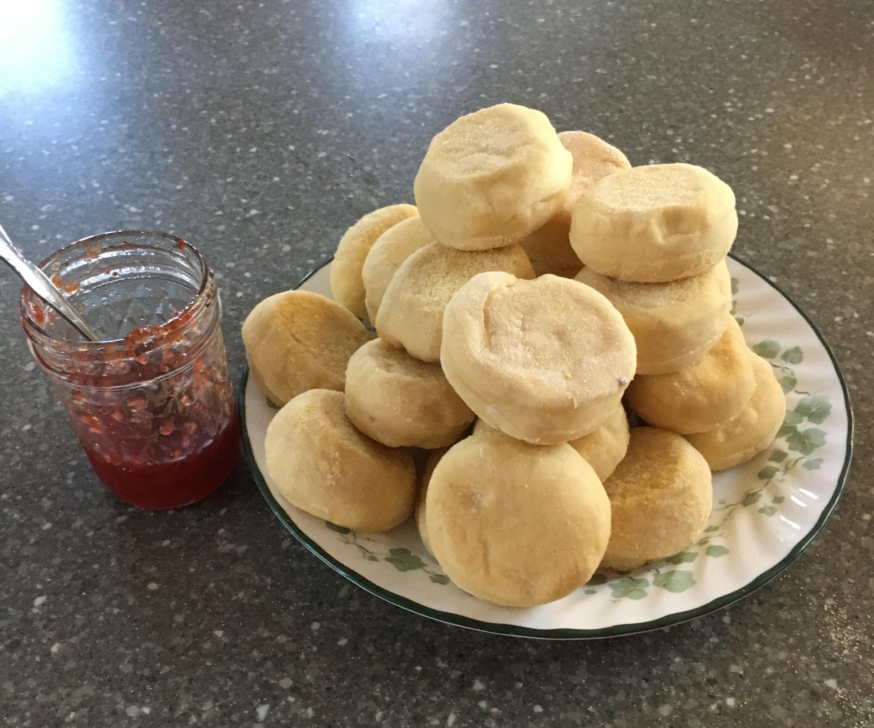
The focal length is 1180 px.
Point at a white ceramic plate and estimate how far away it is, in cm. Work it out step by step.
Pixel: (668, 586)
Edge pixels: (335, 569), (847, 455)
Size in pixels = sqrt((847 - 335)**2 + (569 - 455)**2) = 525 px
Actual size ~ 20.3 cm
Distance = focal length * actual size / size in pixels = 1180 * 20.3 / 525 = 45.6 cm
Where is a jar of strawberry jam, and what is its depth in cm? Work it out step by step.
Pixel: (141, 365)
Edge pixels: (101, 236), (185, 503)
Size in pixels = sqrt((185 - 101)**2 + (503 - 236)**2) = 280 px
Actual size ~ 11.3 cm
Distance = focal length * actual size / size in pixels = 1180 * 11.3 / 280 = 47.6 cm
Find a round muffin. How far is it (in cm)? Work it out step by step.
Pixel: (537, 355)
Edge pixels: (444, 320), (624, 388)
Size in pixels = sqrt((624 - 444)**2 + (388 - 320)**2) = 192 px
Actual size ~ 6.8 cm
Distance = focal length * actual size / size in pixels = 1180 * 6.8 / 192 = 41.8 cm
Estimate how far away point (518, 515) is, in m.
0.419
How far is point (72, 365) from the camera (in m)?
0.445
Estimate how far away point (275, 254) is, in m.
0.630
